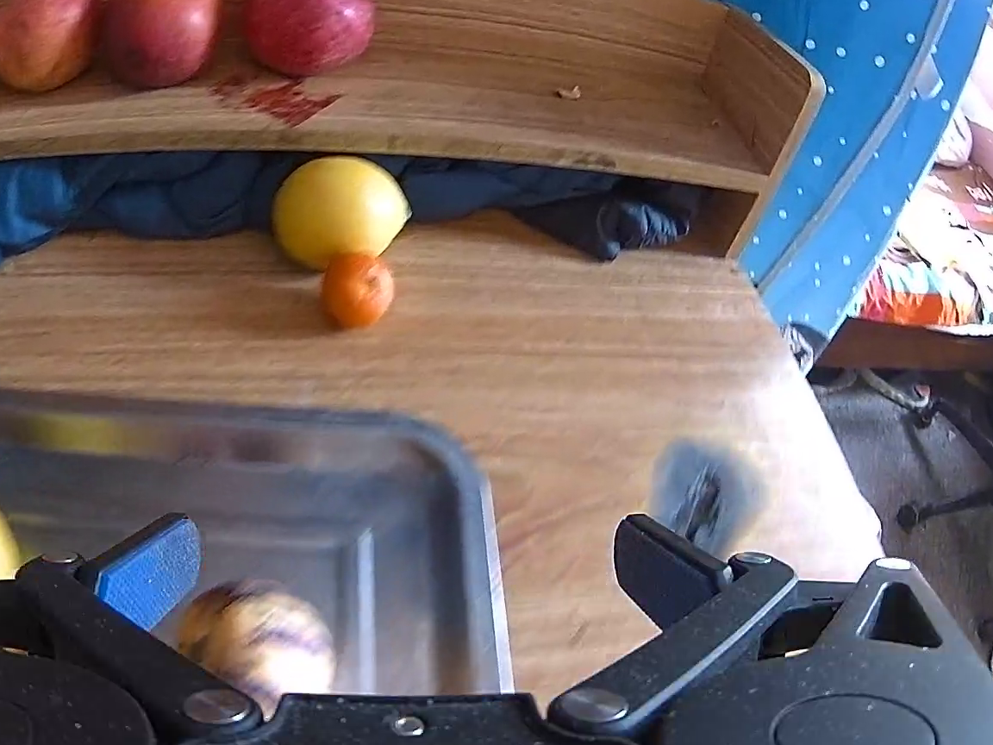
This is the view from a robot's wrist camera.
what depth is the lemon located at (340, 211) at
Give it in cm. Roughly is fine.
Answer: 29 centimetres
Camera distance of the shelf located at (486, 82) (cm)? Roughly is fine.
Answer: 34 centimetres
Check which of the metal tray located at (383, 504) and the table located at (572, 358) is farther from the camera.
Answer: the table
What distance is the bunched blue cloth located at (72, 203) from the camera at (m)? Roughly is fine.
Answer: 0.30 metres
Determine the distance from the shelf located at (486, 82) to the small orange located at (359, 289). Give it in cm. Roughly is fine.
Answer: 15 centimetres
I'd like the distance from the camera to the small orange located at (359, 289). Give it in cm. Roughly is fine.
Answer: 28 centimetres
